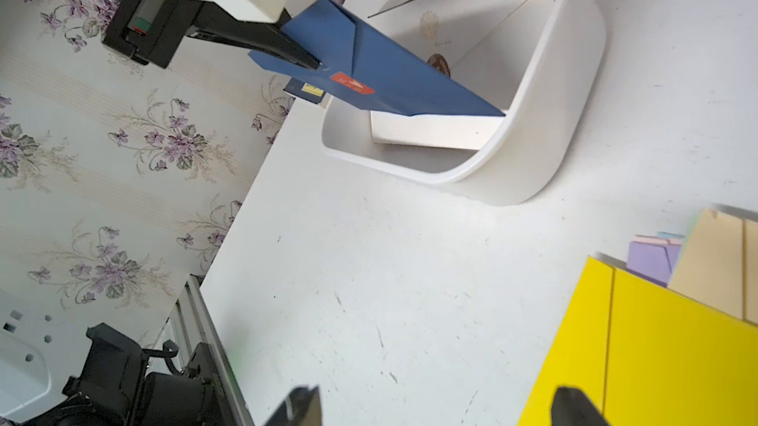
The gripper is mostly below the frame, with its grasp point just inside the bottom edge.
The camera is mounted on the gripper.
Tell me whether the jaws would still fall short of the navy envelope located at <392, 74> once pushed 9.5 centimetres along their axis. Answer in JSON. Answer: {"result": true}
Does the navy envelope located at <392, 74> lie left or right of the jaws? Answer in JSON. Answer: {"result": "left"}
